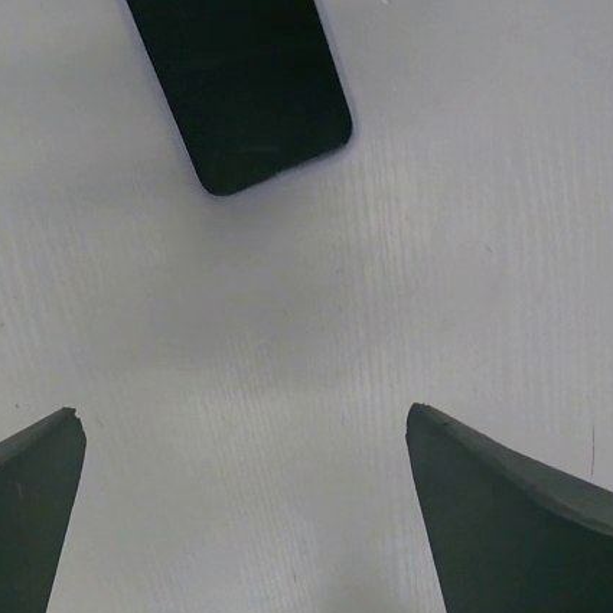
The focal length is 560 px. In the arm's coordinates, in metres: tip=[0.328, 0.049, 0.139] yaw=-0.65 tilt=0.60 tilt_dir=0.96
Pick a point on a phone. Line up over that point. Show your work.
Phone: pixel (245, 71)
Going straight down, the gripper lands at: (254, 319)
Gap right in the picture ≈ -0.003 m
Gap up in the picture ≈ 0.105 m
Picture right, in the arm's axes = (cos(yaw), sin(yaw)) = (cos(-0.65), sin(-0.65)) = (0.796, -0.605)
Picture up, in the arm's axes = (-sin(yaw), cos(yaw)) = (0.605, 0.796)
Move = gap right · picture right + gap up · picture up = -0.003 · (0.796, -0.605) + 0.105 · (0.605, 0.796) = (0.061, 0.085) m
Target = tip + move = (0.328, 0.049) + (0.061, 0.085) = (0.389, 0.134) m
Distance to move = √(0.061² + 0.085²) = 0.105 m
Lined up before moving (within 0.02 m)? 0.105 ≥ 0.02, so no
